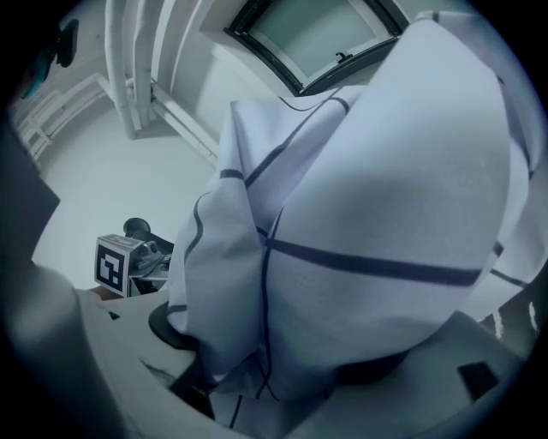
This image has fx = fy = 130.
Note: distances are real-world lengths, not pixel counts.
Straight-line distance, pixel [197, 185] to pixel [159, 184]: 15.6 in.
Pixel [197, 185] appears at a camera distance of 50.1 in.
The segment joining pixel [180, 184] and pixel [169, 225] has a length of 17.0 in.
